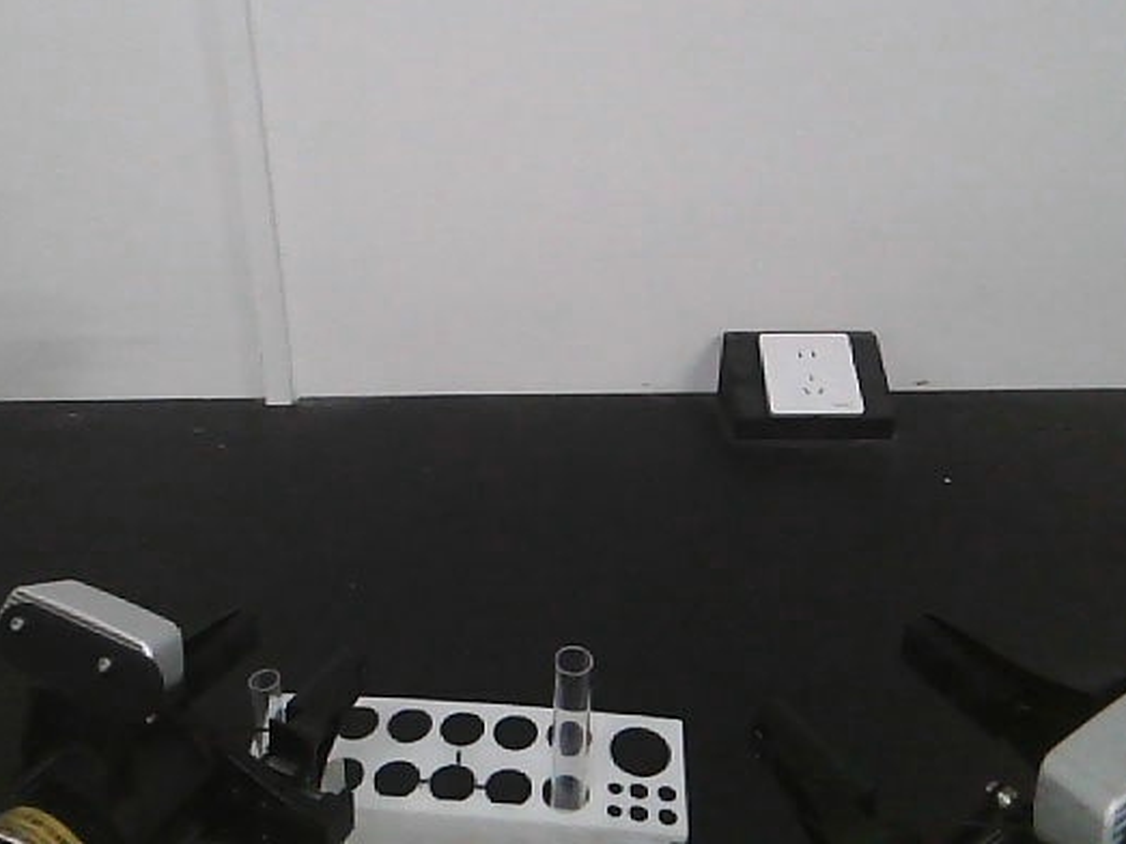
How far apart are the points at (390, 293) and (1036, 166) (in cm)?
61.0
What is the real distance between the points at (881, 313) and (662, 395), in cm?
22.6
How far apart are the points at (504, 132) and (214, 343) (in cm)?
35.1
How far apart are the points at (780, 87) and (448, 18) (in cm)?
29.6
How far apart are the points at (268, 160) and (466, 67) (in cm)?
19.4
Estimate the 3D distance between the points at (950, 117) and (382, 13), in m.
0.513
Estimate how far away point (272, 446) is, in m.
0.985
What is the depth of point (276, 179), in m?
0.952
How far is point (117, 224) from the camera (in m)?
0.983
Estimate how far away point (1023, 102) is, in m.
0.946
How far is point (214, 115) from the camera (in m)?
0.935
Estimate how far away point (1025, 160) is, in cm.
97.2
